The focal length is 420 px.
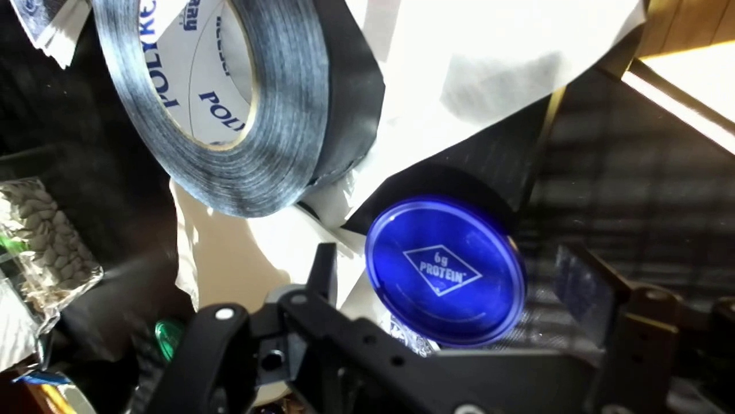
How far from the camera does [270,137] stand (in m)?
0.187

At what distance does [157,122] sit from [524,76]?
190 millimetres

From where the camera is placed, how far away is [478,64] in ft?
0.550

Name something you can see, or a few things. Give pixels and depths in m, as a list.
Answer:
- blue lid (442, 267): 0.226 m

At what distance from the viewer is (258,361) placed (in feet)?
0.368

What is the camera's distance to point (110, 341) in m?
0.613

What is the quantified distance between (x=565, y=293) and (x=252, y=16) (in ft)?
0.524

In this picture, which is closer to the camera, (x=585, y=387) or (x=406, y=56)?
(x=585, y=387)

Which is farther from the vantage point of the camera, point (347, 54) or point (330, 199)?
point (330, 199)

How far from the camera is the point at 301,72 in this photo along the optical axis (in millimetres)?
164

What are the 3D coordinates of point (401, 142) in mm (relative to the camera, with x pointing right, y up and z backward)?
(15, 33, -205)

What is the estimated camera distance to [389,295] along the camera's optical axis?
25.0cm

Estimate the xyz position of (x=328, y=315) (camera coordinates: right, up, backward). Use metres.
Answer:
(-0.010, -0.026, -0.106)

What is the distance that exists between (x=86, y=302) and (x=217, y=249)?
414 millimetres

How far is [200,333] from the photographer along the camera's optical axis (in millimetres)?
100

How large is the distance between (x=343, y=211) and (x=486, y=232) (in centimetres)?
8.4

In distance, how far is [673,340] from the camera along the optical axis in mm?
90

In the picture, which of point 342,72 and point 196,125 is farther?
point 196,125
